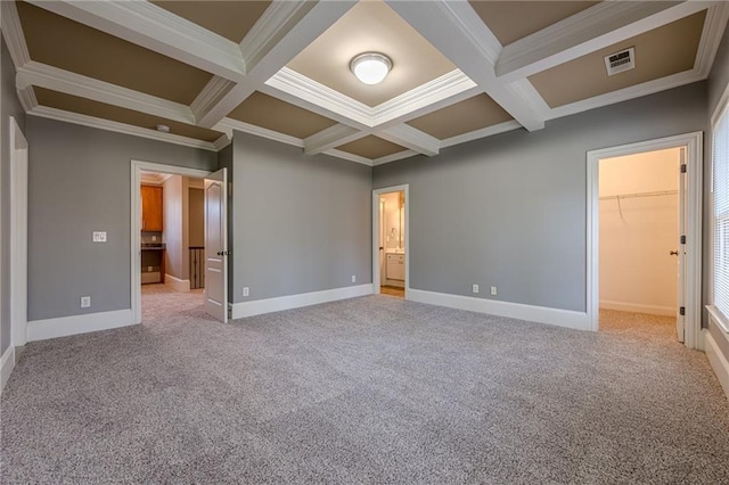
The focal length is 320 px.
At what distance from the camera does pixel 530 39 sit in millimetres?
2533

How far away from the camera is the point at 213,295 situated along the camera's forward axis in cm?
450

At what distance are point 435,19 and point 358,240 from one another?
4.35 m

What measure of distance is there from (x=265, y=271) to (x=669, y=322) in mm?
5503

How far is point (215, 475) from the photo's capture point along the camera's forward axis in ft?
4.80

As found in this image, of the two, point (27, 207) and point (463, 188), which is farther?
point (463, 188)

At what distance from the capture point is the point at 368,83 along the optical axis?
3119mm

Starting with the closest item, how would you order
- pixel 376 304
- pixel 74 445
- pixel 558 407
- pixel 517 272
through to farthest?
pixel 74 445 → pixel 558 407 → pixel 517 272 → pixel 376 304

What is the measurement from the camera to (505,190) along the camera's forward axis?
448 centimetres

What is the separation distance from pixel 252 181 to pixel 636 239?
5730mm

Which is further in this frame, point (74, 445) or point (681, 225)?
point (681, 225)

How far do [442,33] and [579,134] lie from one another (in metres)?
2.55

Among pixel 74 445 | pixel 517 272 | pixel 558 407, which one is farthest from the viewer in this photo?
pixel 517 272

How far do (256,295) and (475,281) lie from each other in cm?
328

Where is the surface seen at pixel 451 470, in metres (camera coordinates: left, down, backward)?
(-0.41, 1.08, -1.49)

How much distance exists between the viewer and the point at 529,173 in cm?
423

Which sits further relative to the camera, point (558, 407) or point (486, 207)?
point (486, 207)

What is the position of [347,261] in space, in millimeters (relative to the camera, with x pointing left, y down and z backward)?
(313, 356, -5965)

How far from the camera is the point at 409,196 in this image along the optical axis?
18.8 ft

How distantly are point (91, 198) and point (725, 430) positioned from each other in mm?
6042

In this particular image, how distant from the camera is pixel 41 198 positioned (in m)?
3.59

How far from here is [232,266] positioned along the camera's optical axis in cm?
444

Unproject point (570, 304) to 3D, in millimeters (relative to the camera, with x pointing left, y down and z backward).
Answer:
(-2530, 764, -3877)
